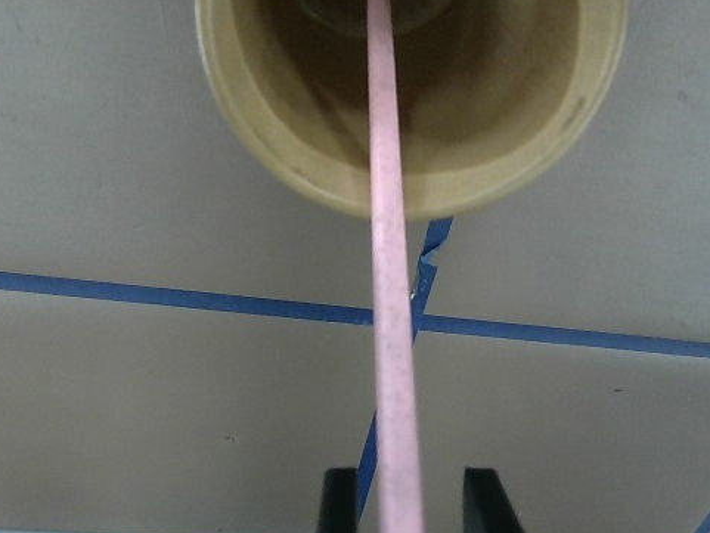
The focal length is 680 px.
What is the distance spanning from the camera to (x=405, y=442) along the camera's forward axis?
12.6cm

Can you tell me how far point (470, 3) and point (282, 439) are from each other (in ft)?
0.831

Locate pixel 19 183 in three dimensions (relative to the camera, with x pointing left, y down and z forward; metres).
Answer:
(0.138, -0.034, 0.282)

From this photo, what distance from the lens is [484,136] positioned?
16.3 centimetres

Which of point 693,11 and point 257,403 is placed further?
point 257,403

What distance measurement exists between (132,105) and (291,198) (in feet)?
0.240

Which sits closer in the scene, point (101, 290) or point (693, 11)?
point (693, 11)

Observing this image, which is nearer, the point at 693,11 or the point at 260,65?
the point at 260,65

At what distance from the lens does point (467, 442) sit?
0.389 metres

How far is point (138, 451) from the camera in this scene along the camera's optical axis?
378 millimetres

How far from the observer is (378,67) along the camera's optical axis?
0.161m

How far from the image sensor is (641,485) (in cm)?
42.2

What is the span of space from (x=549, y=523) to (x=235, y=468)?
207 mm

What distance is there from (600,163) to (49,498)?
35.0cm

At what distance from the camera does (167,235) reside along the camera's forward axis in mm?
300

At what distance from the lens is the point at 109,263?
1.006 ft

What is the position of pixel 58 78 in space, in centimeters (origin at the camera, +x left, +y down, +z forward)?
(11.2, -7.1, 25.8)

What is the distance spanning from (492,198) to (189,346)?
0.223 metres

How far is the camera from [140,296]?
31.8 centimetres

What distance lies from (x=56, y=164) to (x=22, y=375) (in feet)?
0.405

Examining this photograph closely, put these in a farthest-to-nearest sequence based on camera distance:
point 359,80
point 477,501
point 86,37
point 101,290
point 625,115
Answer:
point 101,290 → point 625,115 → point 86,37 → point 359,80 → point 477,501

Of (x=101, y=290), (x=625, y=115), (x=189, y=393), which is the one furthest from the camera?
(x=189, y=393)

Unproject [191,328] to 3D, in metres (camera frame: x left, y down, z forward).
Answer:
(0.079, 0.030, 0.330)
